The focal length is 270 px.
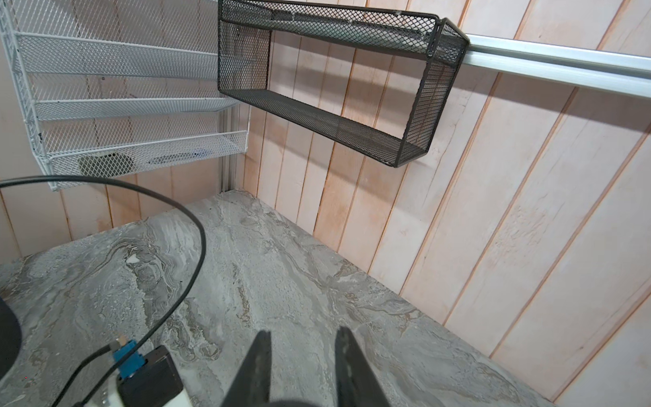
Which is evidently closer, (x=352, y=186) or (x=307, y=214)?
(x=352, y=186)

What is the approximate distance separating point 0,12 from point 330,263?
1.880 ft

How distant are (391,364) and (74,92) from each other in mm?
584

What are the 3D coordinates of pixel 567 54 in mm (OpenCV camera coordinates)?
(238, -138, 279)

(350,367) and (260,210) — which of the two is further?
(260,210)

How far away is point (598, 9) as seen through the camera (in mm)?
288

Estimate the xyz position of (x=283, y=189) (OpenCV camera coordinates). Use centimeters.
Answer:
(-10.1, -3.2, 62.9)

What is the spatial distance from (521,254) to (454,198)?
0.347 feet

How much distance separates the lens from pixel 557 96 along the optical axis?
1.069ft

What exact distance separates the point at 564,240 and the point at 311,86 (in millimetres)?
434

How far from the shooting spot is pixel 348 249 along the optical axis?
560mm

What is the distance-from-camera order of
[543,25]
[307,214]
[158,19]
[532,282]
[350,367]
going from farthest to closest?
[307,214]
[158,19]
[532,282]
[543,25]
[350,367]

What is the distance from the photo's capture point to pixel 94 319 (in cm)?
34.6

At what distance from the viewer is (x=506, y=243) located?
1.296 feet

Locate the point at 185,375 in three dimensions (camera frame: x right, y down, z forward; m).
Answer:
(-0.169, 0.192, 0.319)

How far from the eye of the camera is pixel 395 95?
0.424 m

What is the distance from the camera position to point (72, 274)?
1.284 ft

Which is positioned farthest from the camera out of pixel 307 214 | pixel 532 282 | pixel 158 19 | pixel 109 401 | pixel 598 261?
pixel 307 214

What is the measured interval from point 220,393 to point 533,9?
0.544m

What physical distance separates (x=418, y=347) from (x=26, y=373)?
492 mm

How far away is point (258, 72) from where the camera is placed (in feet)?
1.698

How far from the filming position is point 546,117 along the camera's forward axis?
33.6 centimetres

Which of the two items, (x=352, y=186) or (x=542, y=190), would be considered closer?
(x=542, y=190)
